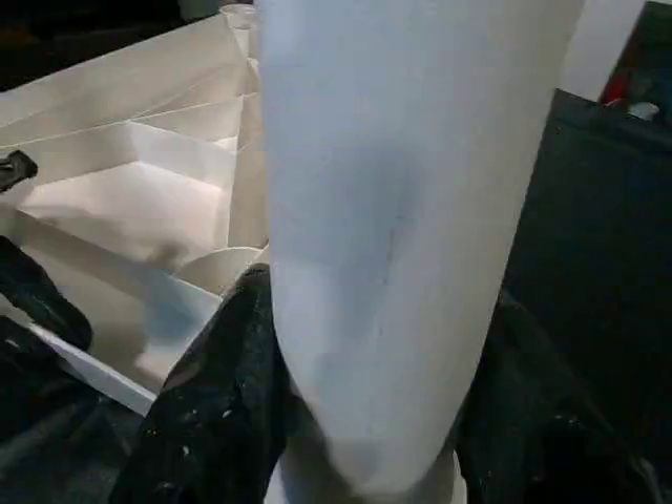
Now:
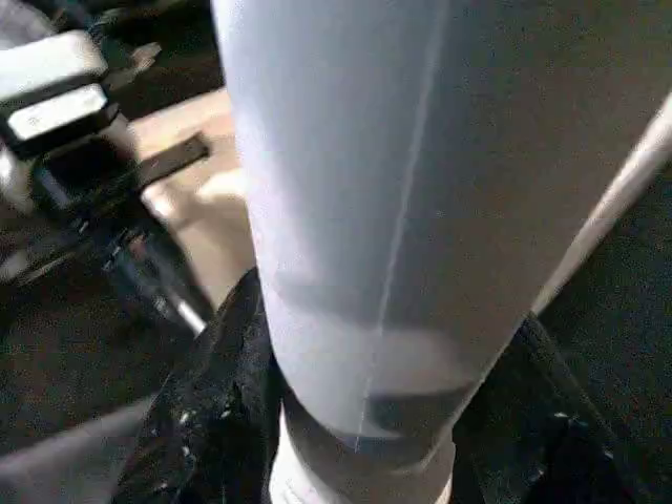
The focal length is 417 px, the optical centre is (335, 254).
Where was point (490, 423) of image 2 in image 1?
on the gripper
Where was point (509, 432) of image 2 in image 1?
on the gripper
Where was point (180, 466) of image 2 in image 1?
on the gripper
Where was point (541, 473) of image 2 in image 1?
on the gripper
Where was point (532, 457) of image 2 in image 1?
on the gripper
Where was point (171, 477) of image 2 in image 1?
on the gripper
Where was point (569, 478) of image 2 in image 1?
on the gripper
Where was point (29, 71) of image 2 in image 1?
out of view
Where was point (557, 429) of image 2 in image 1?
on the gripper
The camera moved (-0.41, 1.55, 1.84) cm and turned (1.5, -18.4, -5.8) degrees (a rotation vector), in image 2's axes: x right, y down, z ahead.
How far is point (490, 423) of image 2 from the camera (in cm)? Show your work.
In image 1: it moves with the camera, so can't triangulate
Depth by eye ≈ 7.6 cm
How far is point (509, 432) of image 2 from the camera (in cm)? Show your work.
In image 1: it moves with the camera, so can't triangulate
Depth by eye ≈ 7.1 cm
